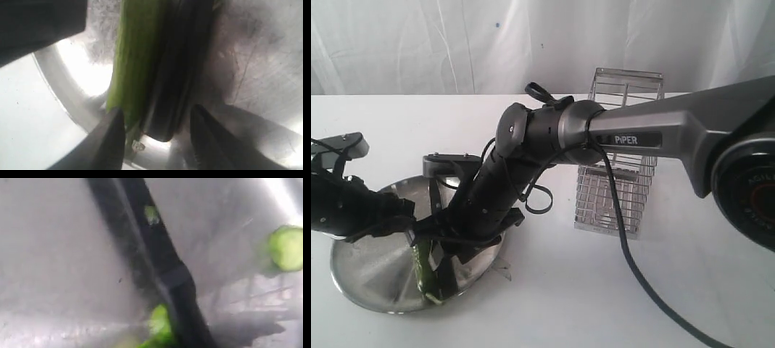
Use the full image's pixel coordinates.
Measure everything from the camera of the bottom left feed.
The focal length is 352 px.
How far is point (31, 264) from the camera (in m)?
0.163
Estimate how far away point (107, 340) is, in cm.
16.9
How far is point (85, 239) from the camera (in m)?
0.173
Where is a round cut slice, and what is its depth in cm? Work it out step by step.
Pixel: (292, 247)
Edges: (292, 225), (292, 271)
Apparent span = 271 - 225 = 46 px
Real span ≈ 2.8 cm
Depth = focal length · real span / apparent span = 352 · 2.8 / 46 = 21.4 cm
